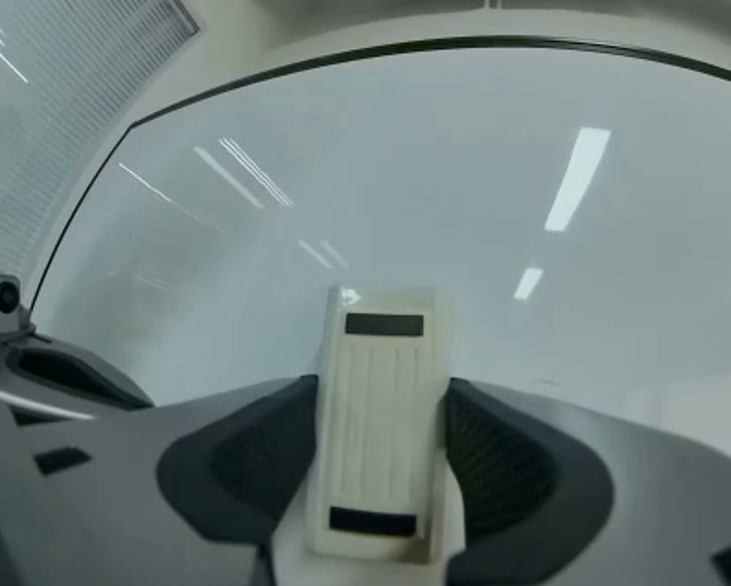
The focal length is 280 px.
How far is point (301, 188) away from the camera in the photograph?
20.5cm

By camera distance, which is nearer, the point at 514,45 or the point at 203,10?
the point at 514,45

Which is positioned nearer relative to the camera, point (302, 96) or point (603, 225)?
point (603, 225)

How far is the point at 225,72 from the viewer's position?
0.986 m

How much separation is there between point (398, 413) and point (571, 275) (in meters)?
0.109

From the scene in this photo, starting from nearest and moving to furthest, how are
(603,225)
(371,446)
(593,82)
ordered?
(371,446) → (603,225) → (593,82)

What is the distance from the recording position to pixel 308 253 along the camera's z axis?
183 millimetres

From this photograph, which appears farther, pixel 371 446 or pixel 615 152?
pixel 615 152

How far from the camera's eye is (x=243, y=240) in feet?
0.685

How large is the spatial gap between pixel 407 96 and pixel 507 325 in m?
0.201

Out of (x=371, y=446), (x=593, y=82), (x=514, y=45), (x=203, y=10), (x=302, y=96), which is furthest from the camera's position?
(x=203, y=10)

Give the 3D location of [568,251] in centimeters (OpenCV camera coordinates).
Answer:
(10.8, -1.9, 12.6)

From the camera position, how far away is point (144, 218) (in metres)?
0.291

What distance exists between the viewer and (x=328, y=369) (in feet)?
0.348

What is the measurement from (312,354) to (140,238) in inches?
10.97

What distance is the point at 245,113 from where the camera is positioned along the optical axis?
286 millimetres

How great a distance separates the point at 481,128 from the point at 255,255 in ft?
0.628

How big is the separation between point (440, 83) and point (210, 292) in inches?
10.22

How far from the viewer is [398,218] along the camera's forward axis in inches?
6.60

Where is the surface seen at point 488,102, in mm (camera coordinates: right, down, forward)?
(96, -145, 171)

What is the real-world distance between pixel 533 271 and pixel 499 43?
0.787ft

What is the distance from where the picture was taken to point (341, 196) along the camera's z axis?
0.189 metres

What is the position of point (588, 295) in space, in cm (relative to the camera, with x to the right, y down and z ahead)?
(11.1, 0.5, 11.7)
